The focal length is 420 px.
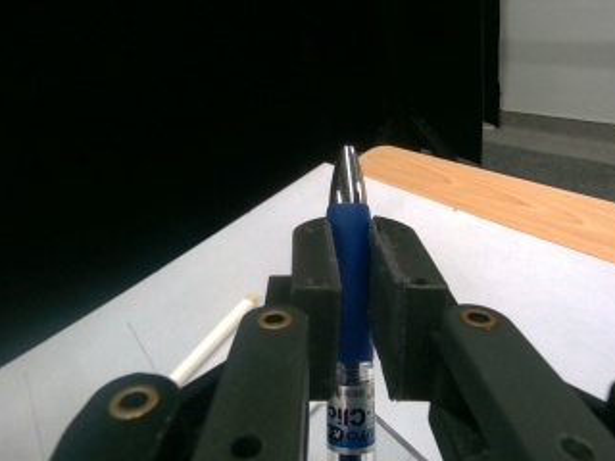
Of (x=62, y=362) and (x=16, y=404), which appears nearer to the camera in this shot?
(x=16, y=404)

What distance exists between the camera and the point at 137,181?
72.3 centimetres

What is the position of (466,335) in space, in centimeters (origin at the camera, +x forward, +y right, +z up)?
(6.5, 2.5, -1.6)

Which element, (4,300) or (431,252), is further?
(4,300)

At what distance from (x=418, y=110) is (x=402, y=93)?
0.08 meters

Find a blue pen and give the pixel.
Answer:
(348, 279)

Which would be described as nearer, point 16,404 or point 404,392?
point 404,392

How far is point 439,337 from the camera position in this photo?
72 mm

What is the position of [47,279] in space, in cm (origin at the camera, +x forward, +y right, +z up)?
(63.2, -39.3, -7.4)

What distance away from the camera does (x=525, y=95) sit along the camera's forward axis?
5.320ft

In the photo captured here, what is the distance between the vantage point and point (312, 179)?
0.52m

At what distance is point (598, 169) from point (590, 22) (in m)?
0.48

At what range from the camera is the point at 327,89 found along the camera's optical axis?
109.6cm

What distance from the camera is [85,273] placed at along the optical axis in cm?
67.6

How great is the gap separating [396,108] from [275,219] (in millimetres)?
1039

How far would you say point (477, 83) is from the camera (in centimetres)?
118.8

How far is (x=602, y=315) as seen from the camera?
0.896 feet

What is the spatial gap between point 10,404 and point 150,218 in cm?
43.3
